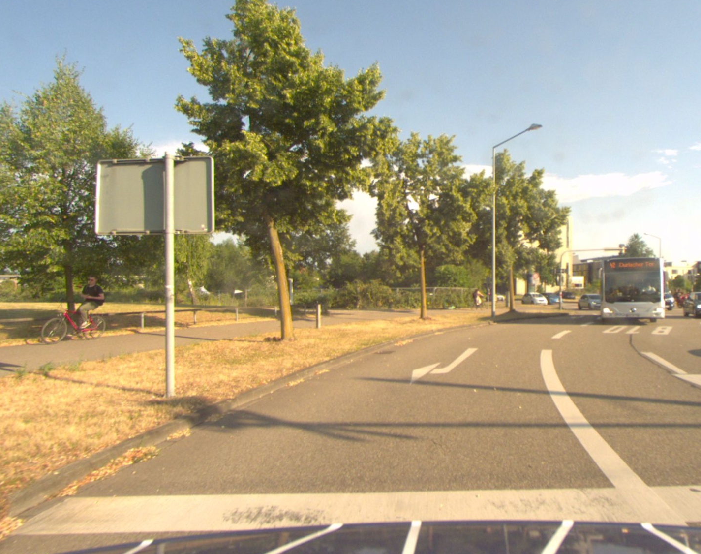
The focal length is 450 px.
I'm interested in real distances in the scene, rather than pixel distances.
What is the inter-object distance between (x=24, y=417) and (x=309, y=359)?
5.29 meters

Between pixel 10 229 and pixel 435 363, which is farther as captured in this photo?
pixel 10 229

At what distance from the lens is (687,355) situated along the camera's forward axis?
9407 mm

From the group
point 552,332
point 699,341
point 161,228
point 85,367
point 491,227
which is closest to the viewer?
point 161,228

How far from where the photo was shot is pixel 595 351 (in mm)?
10577

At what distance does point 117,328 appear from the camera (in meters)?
17.9

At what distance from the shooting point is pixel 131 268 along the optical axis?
59.2 feet

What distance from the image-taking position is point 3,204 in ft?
46.9

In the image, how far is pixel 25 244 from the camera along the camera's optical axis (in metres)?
14.6

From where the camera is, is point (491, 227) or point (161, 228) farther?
point (491, 227)

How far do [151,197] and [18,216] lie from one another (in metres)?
10.1

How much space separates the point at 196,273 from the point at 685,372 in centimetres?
4107

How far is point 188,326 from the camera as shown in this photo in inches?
733

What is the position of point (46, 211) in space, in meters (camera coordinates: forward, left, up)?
(16.52, 9.72, 2.09)

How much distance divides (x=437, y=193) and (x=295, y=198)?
35.8ft

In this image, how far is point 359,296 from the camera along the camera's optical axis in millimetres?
39550

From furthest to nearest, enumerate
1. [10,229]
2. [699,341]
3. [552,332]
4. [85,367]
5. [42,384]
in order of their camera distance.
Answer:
[552,332] > [10,229] > [699,341] > [85,367] > [42,384]

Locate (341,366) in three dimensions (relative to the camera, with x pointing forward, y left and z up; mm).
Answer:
(9754, 124, -1944)

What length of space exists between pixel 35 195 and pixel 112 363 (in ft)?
21.3

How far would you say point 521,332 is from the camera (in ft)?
52.3

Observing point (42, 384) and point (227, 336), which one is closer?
point (42, 384)

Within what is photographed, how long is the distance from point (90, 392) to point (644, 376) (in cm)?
950

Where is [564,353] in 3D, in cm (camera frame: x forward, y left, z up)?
(1044, -539, -191)
